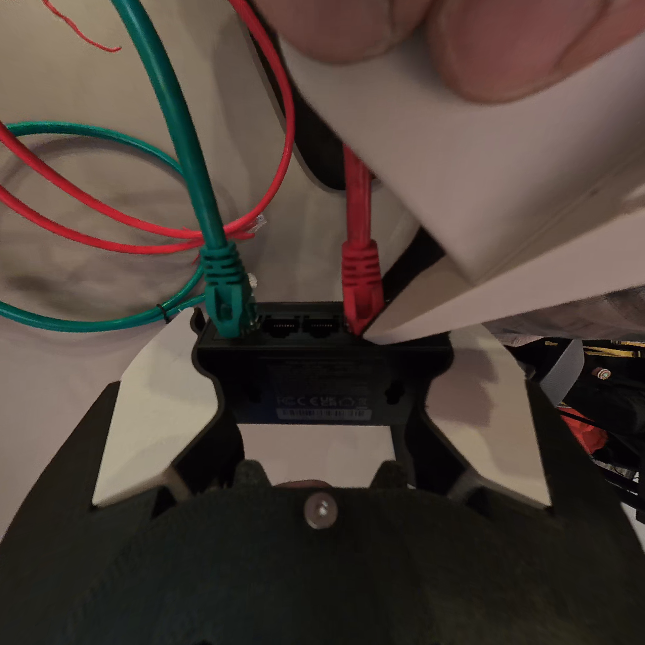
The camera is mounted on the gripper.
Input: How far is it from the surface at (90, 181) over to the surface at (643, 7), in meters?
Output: roughly 0.248 m
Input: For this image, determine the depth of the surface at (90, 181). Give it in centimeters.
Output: About 17.9 cm.
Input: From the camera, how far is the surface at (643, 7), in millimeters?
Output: 25 mm from the camera.
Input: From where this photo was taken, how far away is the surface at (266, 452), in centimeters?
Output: Around 27.4 cm.
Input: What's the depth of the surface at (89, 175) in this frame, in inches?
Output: It's roughly 7.0 in from the lens.
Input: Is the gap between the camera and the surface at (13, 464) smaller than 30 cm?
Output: yes
